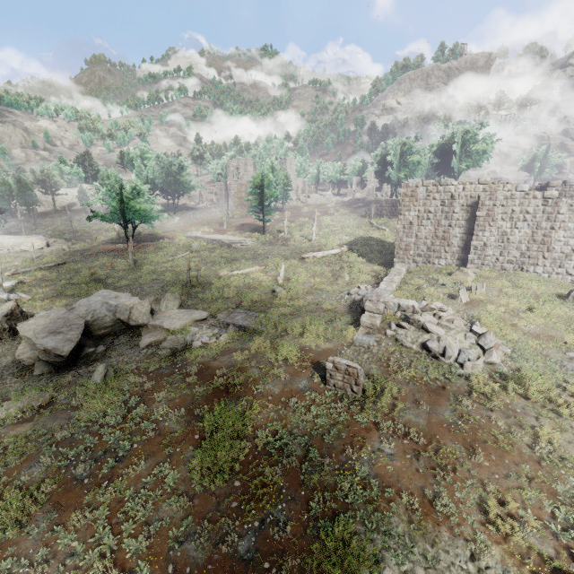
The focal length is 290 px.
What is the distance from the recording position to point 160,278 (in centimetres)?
2769

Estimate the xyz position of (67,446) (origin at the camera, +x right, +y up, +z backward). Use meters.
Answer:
(-6.43, -4.67, -8.41)

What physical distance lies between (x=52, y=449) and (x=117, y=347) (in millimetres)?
8022

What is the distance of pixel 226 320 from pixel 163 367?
4218mm

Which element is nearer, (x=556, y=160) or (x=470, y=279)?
(x=470, y=279)

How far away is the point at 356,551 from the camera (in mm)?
6395

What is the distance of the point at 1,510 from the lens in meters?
6.71

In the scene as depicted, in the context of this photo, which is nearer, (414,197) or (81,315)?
(81,315)

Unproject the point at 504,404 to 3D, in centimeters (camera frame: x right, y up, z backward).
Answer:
(752, -408, -993)

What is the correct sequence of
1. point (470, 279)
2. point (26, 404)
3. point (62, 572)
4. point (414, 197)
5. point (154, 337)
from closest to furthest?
1. point (62, 572)
2. point (26, 404)
3. point (154, 337)
4. point (470, 279)
5. point (414, 197)

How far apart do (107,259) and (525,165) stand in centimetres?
7865

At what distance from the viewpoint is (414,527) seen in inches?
265

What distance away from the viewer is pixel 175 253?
124ft

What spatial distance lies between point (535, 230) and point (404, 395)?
1650 centimetres

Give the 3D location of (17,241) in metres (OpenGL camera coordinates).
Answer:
(-40.97, 6.88, -43.62)

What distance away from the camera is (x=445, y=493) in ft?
24.3

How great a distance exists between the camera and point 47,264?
3641 centimetres

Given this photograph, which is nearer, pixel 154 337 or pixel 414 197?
pixel 154 337

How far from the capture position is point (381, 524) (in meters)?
6.80

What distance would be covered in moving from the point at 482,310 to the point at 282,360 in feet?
36.1

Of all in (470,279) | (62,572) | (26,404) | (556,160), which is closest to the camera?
(62,572)

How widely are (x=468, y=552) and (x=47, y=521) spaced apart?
9.85 metres

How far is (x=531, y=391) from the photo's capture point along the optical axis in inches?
399
